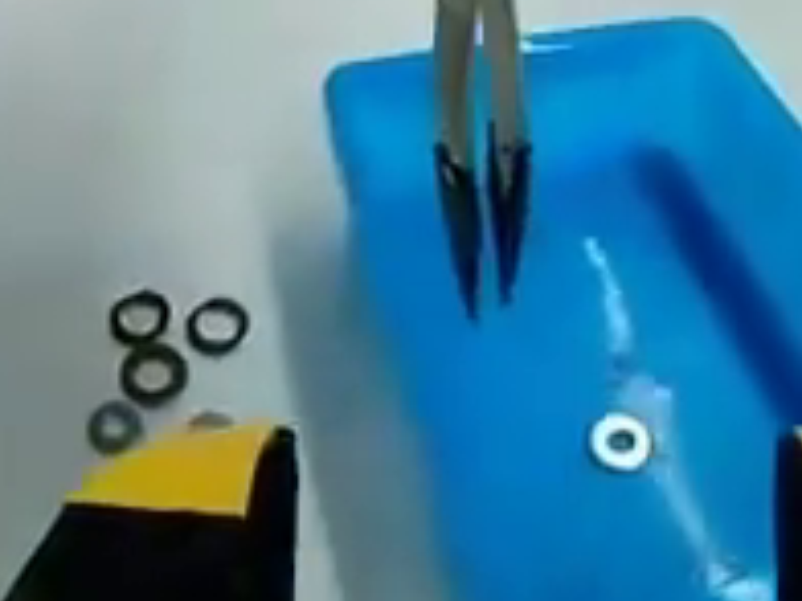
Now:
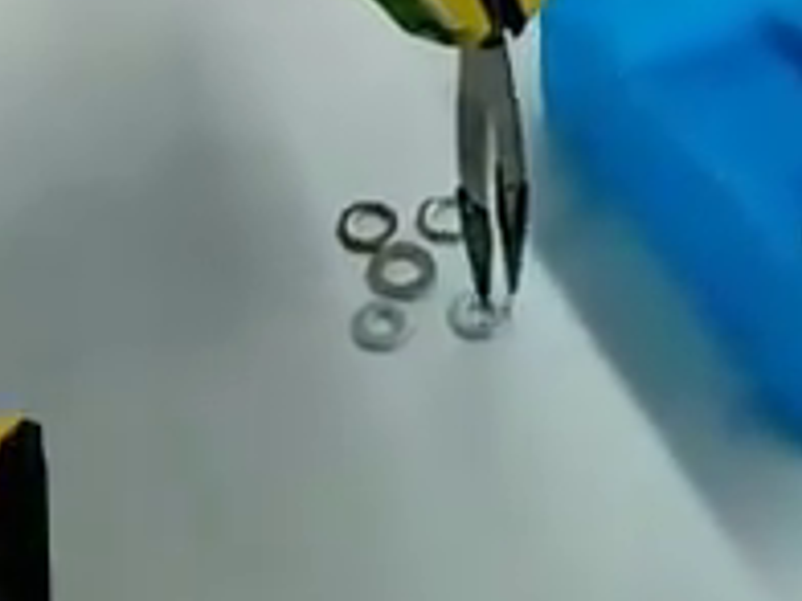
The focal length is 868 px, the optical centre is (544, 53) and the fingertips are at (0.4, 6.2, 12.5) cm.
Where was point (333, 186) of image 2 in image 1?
[133, 265]
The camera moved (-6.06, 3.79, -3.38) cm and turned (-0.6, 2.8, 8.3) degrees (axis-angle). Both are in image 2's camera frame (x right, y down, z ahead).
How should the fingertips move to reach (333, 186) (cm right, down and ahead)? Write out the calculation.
In image 1: (133, 265)
Lens distortion: too large to triangulate
Depth: about 26.0 cm
Right of the camera: about -6.5 cm
Down from the camera: about 4.1 cm
From the fingertips = (right, down, depth) - fingertips = (-6.5, 4.1, 26.0) - (0.4, 6.2, 12.5) = (-6.9, -2.1, 13.5) cm
Would closing now pinch that exact spot? no
